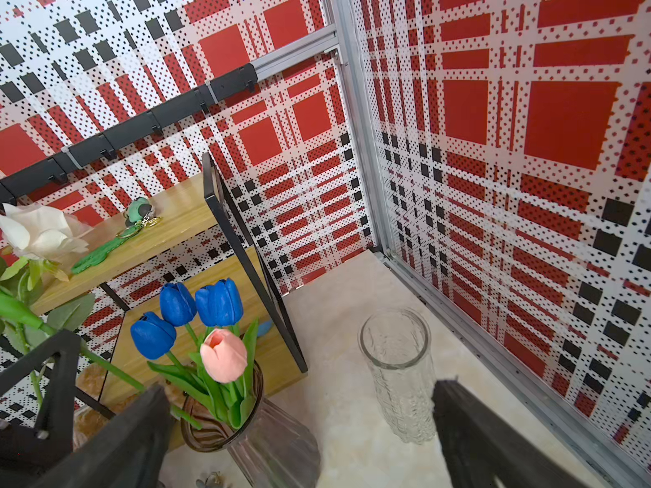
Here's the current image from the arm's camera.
<question>to reach the blue bloom at <178, 309> do the jaws go right?</question>
<answer>no</answer>
<question>From the wrist camera view, how far is the pink tulip at <223, 352> from the fingertips in cm? No need to be exact.</question>
<answer>about 14 cm</answer>
<question>How far in the gripper's pointing direction does the blue bloom at <178, 309> lie beyond the fingertips in cm? No need to be exact.</question>
<answer>about 17 cm</answer>
